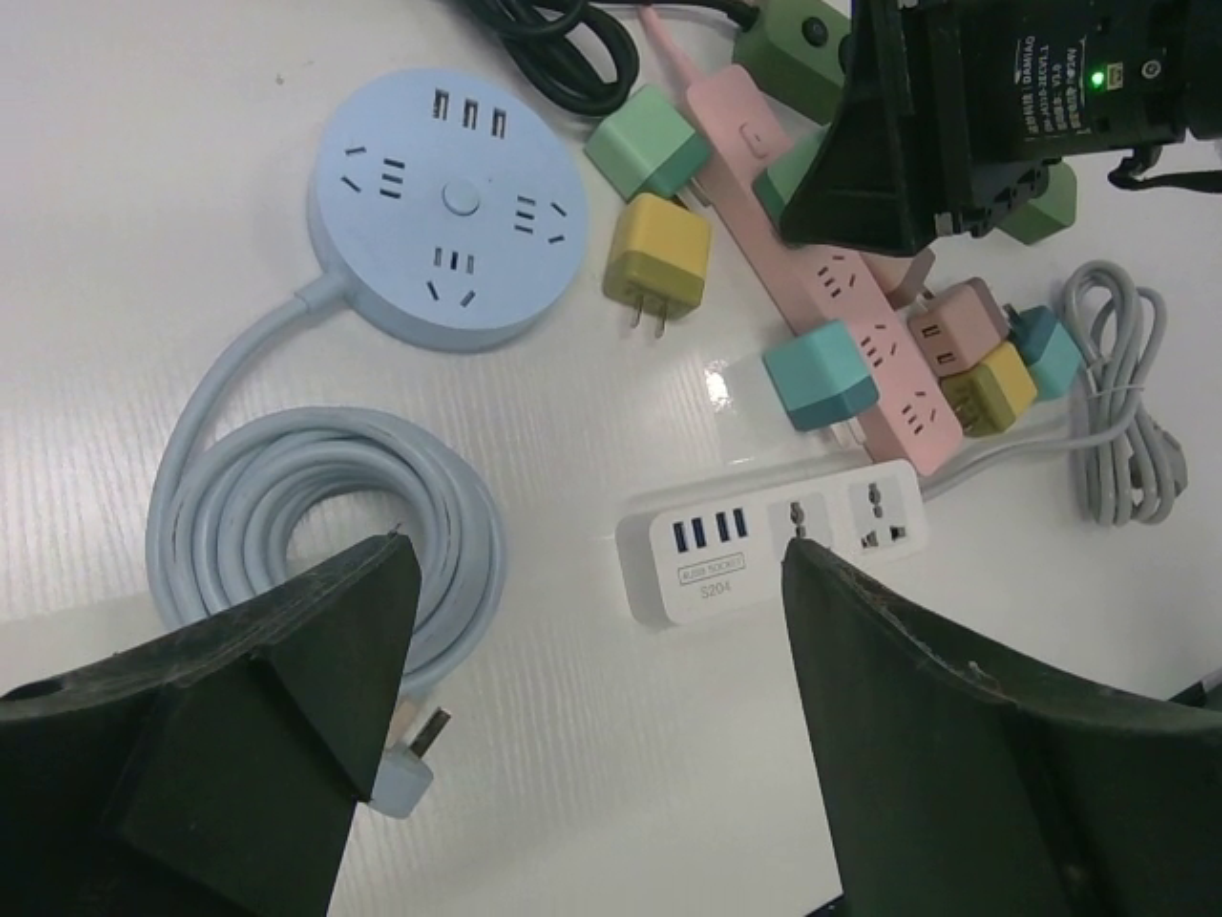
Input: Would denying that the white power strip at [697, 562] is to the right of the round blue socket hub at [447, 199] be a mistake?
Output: yes
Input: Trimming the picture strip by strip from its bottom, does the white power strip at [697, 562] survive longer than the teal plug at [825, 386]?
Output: no
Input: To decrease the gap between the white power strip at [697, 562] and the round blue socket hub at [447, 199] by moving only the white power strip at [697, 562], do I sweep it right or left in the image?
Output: left
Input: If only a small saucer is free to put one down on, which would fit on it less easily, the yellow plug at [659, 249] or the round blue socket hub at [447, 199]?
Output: the round blue socket hub
